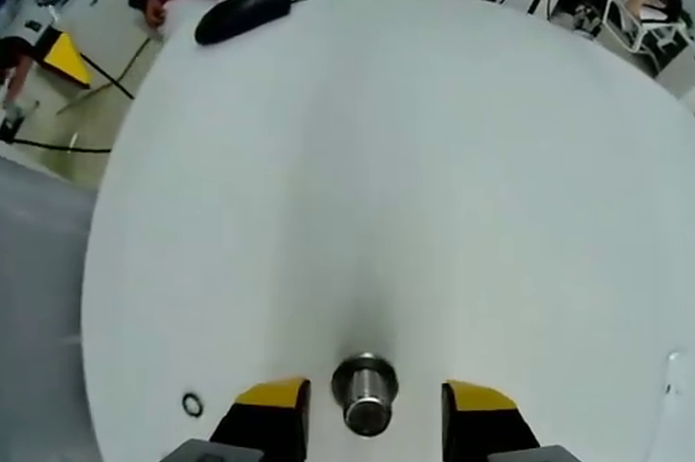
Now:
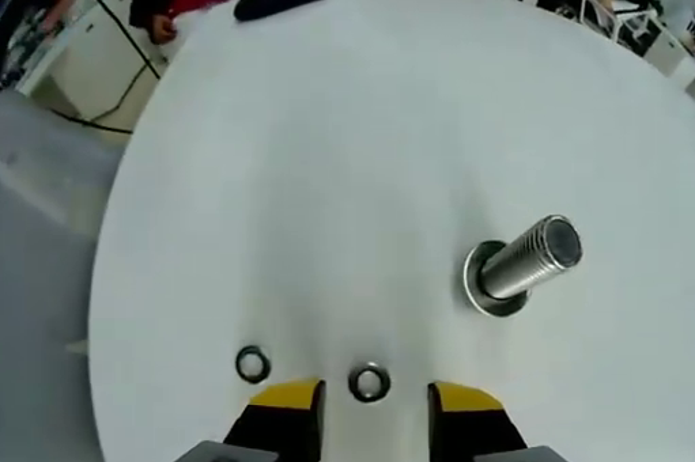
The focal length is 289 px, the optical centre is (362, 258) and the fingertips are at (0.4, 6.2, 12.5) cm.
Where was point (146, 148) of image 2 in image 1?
[120, 176]
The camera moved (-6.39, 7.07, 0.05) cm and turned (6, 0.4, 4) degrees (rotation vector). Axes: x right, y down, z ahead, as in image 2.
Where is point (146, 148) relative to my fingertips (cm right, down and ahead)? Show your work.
Same point in image 1: (120, 176)
Lens distortion: too large to triangulate
Estimated depth ≈ 17.0 cm
Right of the camera ≈ -17.2 cm
Down from the camera ≈ -8.8 cm
From the fingertips = (right, down, depth) − fingertips = (-17.2, -8.8, 17.0) − (0.4, 6.2, 12.5) = (-17.6, -15.0, 4.5) cm
Is that point where the fingertips would close? no
